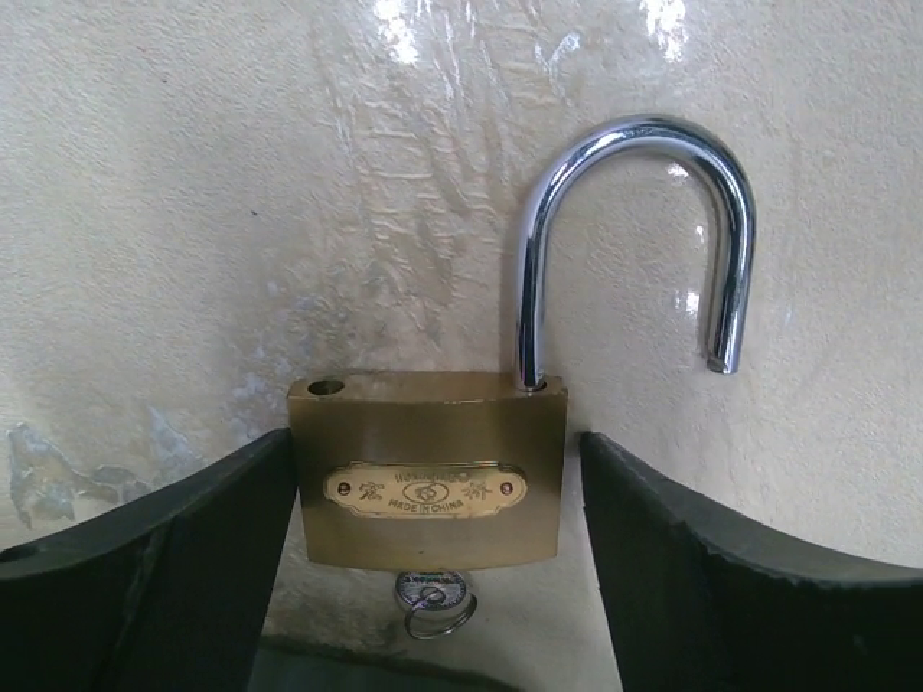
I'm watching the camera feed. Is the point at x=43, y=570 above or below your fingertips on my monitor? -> below
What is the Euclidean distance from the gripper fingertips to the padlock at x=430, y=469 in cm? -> 1.3
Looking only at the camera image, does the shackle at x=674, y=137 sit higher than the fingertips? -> yes
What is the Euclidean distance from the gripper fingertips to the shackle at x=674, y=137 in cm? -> 9.2
